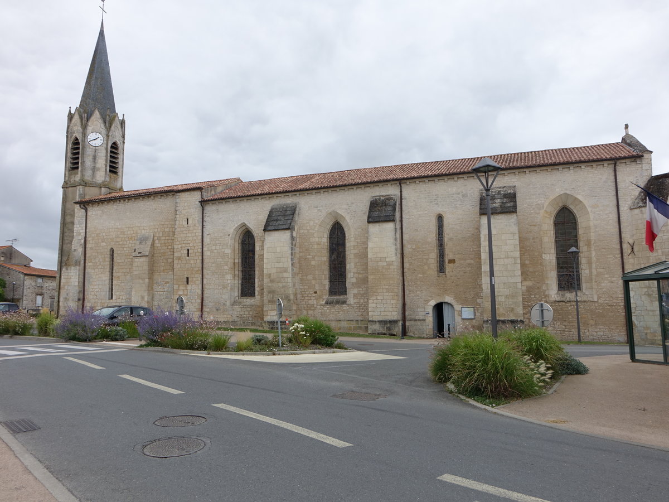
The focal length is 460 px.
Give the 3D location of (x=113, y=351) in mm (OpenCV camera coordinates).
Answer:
(-6917, 3132, 14297)

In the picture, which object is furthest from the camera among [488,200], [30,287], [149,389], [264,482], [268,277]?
[30,287]

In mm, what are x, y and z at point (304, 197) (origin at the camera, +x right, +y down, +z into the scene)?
(-1636, -2951, 25062)

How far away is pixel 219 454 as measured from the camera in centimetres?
454

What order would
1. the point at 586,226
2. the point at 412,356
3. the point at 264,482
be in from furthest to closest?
the point at 586,226
the point at 412,356
the point at 264,482

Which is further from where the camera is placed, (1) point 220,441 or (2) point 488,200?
(2) point 488,200

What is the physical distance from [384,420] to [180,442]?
2.58 meters

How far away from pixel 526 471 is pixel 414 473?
1.07 meters

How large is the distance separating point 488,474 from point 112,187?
34269 millimetres

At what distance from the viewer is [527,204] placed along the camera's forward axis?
21.3m

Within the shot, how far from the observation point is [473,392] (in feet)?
25.8

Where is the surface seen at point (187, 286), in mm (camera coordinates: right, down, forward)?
(-8558, 2055, 26516)

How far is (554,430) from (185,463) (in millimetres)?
4487

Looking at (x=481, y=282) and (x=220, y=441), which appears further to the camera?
(x=481, y=282)

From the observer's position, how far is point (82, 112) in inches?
1264

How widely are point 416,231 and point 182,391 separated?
1688 cm

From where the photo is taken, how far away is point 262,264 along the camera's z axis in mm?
25656

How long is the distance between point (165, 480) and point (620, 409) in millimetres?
6434

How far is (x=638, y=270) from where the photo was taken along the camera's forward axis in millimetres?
10945

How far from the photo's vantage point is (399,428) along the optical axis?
5.67m

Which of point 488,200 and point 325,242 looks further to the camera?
point 325,242

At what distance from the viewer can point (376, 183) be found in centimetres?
2356

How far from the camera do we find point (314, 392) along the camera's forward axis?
7973 mm
